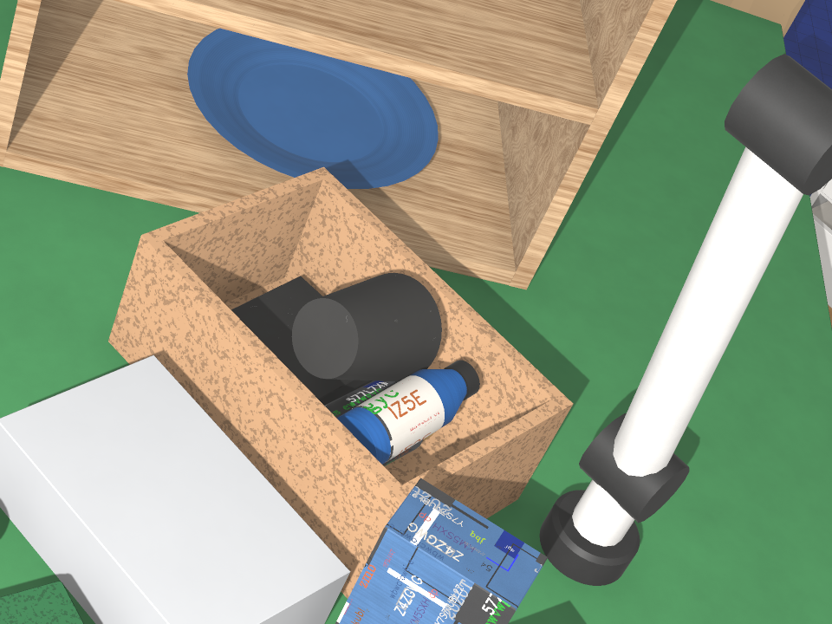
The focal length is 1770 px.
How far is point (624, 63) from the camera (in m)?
1.49
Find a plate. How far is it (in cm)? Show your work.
Location: (312, 111)
Edge pixels: (189, 84), (435, 149)
Apparent size = √((435 − 189)² + (149 − 84)²) = 254 px
Real size ≈ 24.4 cm
Distance from the camera = focal length × real size ÷ apparent size = 1770 × 24.4 ÷ 254 = 170.0 cm
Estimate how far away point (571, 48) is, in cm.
157.7
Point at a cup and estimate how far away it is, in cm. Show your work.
Location: (369, 330)
Edge pixels: (299, 361), (438, 310)
Apparent size = √((438 − 299)² + (361 − 310)²) = 148 px
Real size ≈ 12.0 cm
Distance from the camera = focal length × real size ÷ apparent size = 1770 × 12.0 ÷ 148 = 143.5 cm
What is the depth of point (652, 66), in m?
2.03
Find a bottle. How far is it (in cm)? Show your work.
Location: (411, 409)
Edge pixels: (398, 382), (430, 434)
Apparent size = √((430 − 398)² + (434 − 382)²) = 61 px
Real size ≈ 4.7 cm
Distance from the camera = focal length × real size ÷ apparent size = 1770 × 4.7 ÷ 61 = 136.4 cm
